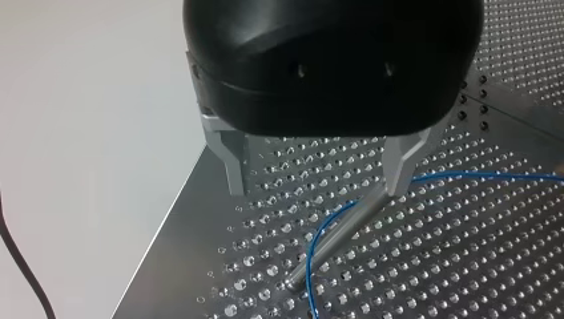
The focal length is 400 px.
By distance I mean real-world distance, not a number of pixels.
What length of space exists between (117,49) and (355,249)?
0.995ft

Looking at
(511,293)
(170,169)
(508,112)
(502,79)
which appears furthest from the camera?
(502,79)

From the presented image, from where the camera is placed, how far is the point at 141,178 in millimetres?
332

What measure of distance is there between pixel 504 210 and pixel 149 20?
0.437 metres

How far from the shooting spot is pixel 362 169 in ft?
1.322

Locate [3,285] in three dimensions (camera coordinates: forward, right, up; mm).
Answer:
(264, -186, -74)

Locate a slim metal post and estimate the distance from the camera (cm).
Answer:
(333, 235), 24.6 cm

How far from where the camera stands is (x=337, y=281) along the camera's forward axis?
33.2 cm

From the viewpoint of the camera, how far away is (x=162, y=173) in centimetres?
33.9

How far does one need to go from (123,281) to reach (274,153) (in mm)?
170

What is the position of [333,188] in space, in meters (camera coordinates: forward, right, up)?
(0.380, 0.044, -0.015)

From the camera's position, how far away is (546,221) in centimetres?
44.4

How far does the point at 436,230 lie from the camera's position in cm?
39.4

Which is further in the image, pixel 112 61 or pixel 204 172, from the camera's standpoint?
pixel 112 61

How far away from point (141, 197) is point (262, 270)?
11.3 centimetres

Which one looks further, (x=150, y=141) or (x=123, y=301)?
(x=150, y=141)

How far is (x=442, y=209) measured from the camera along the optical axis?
407mm

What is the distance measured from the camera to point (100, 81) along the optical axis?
37.7cm
